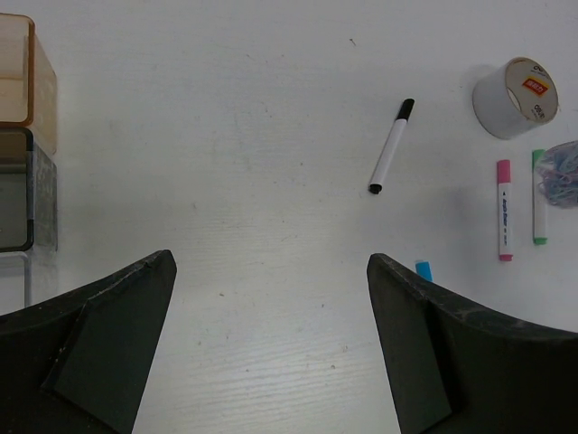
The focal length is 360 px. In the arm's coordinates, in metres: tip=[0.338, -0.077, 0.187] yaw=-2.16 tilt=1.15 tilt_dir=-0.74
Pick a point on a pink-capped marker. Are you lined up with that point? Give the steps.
Pink-capped marker: pixel (504, 175)
Going straight down, the gripper lands at: (215, 285)
Gap right in the picture ≈ 0.333 m
Gap up in the picture ≈ 0.132 m
Picture right, in the arm's axes = (cos(yaw), sin(yaw)) = (cos(-2.16), sin(-2.16)) = (-0.556, -0.831)
Picture up, in the arm's axes = (-sin(yaw), cos(yaw)) = (0.831, -0.556)
Move = gap right * picture right + gap up * picture up = 0.333 * (-0.556, -0.831) + 0.132 * (0.831, -0.556) = (-0.075, -0.350) m
Goal = tip + move = (0.338, -0.077) + (-0.075, -0.350) = (0.263, -0.427) m
Length of the move = sqrt((-0.075)^2 + (-0.350)^2) = 0.358 m
Lined up (within 0.02 m)? 0.358 >= 0.02, so no
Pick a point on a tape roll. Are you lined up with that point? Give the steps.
Tape roll: pixel (508, 113)
Going straight down, the gripper lands at: (215, 285)
Gap right in the picture ≈ 0.315 m
Gap up in the picture ≈ 0.194 m
Picture right, in the arm's axes = (cos(yaw), sin(yaw)) = (cos(-2.16), sin(-2.16)) = (-0.556, -0.831)
Picture up, in the arm's axes = (-sin(yaw), cos(yaw)) = (0.831, -0.556)
Move = gap right * picture right + gap up * picture up = 0.315 * (-0.556, -0.831) + 0.194 * (0.831, -0.556) = (-0.014, -0.370) m
Goal = tip + move = (0.338, -0.077) + (-0.014, -0.370) = (0.324, -0.447) m
Length of the move = sqrt((-0.014)^2 + (-0.370)^2) = 0.370 m
Lined up (within 0.02 m)? 0.370 >= 0.02, so no
